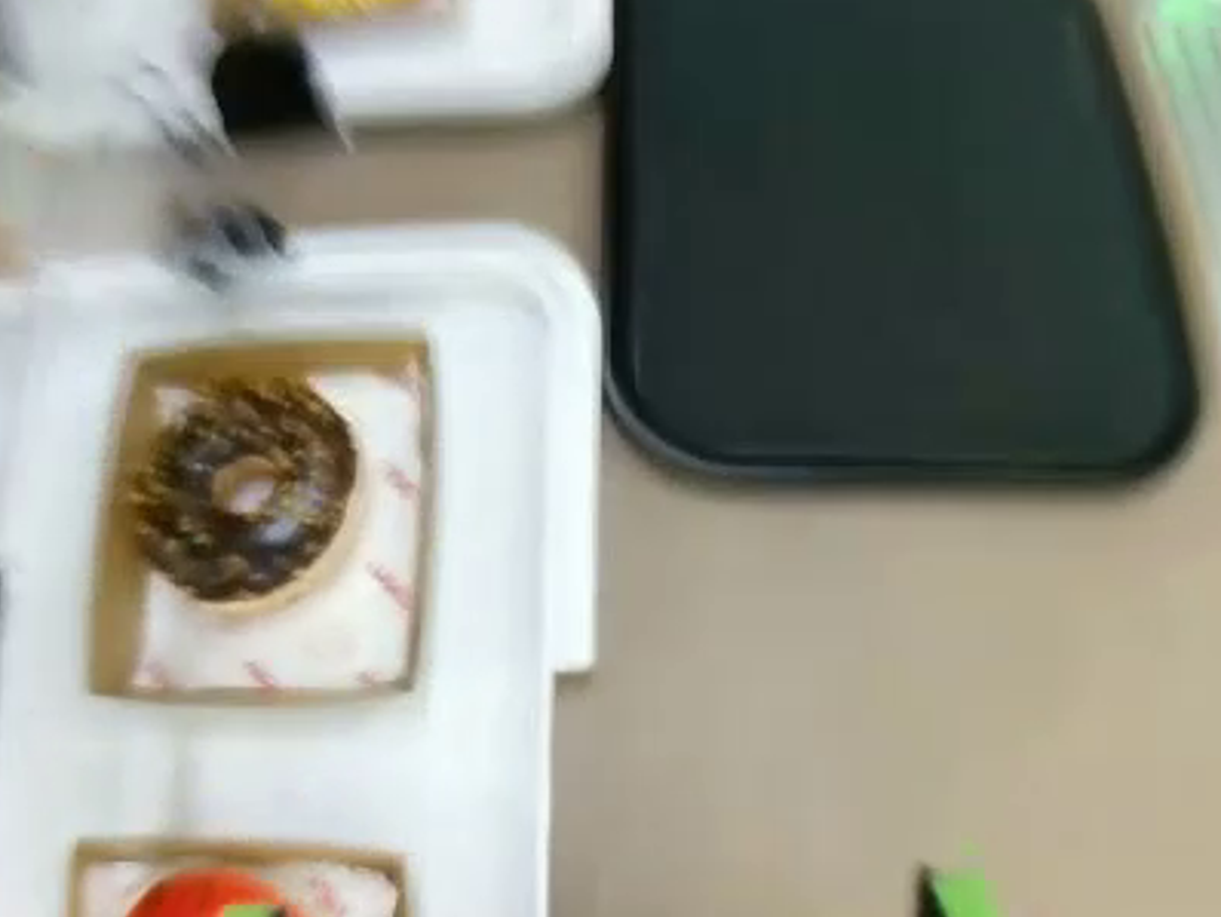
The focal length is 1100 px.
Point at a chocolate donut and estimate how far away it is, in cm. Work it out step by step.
Pixel: (243, 492)
Endpoints: (178, 587), (315, 390)
Apparent span = sqrt((315 - 178)^2 + (587 - 390)^2) = 240 px
Real span ≈ 9.3 cm
Depth = focal length * real span / apparent span = 1100 * 9.3 / 240 = 42.6 cm
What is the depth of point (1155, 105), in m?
0.465
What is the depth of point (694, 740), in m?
0.412
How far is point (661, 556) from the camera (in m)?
0.430
